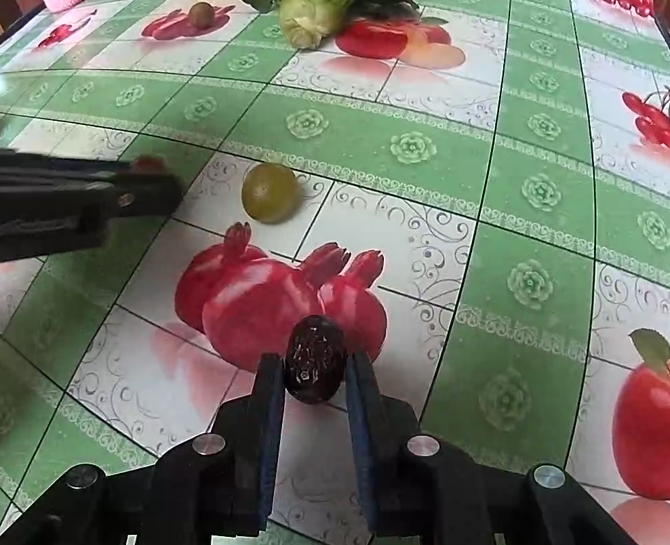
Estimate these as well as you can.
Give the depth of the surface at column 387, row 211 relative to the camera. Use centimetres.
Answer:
Approximately 17.9 cm
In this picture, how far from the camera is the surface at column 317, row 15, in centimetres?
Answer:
Approximately 23.1 cm
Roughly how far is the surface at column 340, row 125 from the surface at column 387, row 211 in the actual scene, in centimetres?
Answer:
Approximately 6.0 cm
